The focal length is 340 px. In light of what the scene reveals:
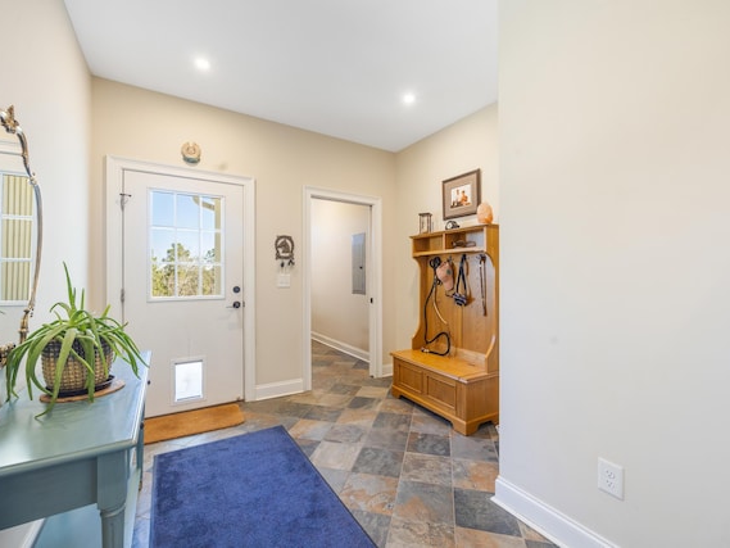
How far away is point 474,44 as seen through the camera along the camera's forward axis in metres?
2.16

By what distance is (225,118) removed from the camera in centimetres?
297

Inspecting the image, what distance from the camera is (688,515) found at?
113 cm

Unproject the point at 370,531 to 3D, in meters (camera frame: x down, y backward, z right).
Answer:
(1.18, -1.55, 0.02)

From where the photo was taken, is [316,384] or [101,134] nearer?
[101,134]

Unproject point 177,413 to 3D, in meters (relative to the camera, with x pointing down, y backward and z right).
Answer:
(1.15, -2.77, -1.55)

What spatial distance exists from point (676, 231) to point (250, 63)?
8.41 feet

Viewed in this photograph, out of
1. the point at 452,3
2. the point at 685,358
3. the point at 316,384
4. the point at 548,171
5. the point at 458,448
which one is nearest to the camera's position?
the point at 685,358

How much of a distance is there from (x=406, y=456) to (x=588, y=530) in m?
1.04

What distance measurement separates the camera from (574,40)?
1.44 meters

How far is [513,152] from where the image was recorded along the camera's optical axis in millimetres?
1681

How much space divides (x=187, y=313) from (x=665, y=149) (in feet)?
10.2

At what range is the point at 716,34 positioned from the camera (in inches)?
42.1

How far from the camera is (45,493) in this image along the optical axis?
855mm

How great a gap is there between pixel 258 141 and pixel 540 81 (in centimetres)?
242

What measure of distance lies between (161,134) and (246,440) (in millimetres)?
2470

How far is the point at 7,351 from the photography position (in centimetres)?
114

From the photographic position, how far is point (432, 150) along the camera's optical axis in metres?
3.49

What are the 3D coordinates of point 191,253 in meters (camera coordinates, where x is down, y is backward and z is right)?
(-0.18, -2.86, -1.48)

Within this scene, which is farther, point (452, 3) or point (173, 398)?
point (173, 398)

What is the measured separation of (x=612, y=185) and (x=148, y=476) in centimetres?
276

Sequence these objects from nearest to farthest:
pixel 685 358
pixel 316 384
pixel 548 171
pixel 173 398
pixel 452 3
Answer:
pixel 685 358 < pixel 548 171 < pixel 452 3 < pixel 173 398 < pixel 316 384

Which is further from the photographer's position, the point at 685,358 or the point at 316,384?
the point at 316,384
